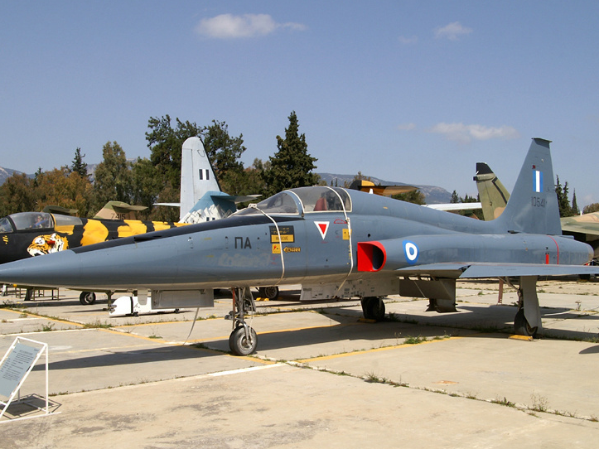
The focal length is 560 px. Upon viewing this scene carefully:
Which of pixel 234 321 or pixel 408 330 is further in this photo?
pixel 408 330

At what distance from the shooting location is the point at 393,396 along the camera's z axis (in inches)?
245

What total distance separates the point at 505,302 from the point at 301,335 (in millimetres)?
9208

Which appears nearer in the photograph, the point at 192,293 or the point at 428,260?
the point at 192,293

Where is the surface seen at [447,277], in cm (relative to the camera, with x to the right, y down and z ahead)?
(275, 98, 1035)

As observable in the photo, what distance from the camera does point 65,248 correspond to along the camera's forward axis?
15.4 metres

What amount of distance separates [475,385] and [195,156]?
17.1 metres

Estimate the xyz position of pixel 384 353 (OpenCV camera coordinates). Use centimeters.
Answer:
(135, 206, 887)

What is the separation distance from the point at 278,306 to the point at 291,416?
414 inches

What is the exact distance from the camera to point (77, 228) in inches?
621

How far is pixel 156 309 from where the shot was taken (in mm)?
7781

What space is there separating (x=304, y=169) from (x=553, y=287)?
2404 centimetres

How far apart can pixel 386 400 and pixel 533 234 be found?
870cm

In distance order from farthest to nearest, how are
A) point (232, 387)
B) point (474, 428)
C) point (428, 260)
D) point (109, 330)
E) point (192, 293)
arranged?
point (109, 330) > point (428, 260) > point (192, 293) > point (232, 387) > point (474, 428)

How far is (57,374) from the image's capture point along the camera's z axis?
738cm

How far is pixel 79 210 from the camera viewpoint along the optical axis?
52938 mm

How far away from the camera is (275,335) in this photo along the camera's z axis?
1078 cm

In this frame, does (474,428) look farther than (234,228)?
No

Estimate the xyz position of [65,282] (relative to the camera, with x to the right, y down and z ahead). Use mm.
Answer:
(-2821, 705, 6708)

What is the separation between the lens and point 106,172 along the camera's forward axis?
2897 inches

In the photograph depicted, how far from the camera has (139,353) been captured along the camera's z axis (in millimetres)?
8942

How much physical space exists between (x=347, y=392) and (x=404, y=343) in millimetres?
3686

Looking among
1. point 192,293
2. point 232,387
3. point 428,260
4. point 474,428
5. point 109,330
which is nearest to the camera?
point 474,428
